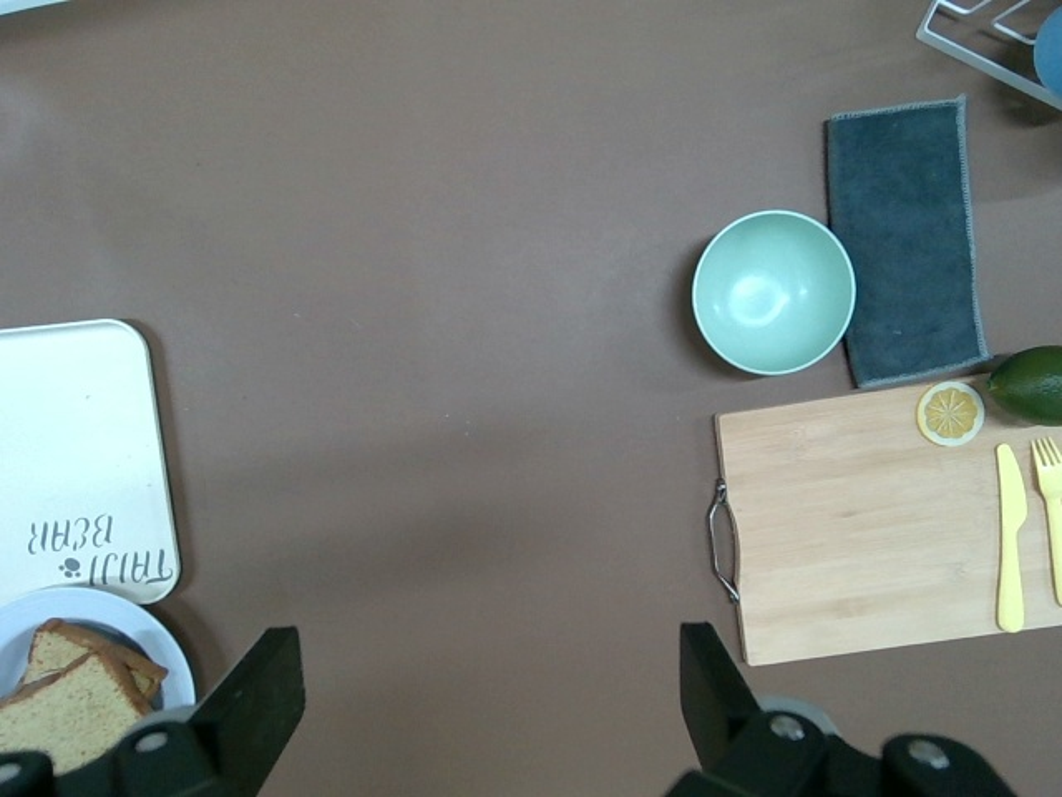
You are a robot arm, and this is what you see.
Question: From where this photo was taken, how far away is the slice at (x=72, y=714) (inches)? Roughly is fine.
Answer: 21 inches

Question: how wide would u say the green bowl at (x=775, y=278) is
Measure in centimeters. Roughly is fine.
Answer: 13 centimeters

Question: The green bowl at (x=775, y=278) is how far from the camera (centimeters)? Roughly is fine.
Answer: 56 centimeters

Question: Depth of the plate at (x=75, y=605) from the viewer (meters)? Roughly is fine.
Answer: 0.58 meters

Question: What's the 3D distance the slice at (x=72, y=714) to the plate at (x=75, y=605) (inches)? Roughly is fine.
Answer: 4 inches

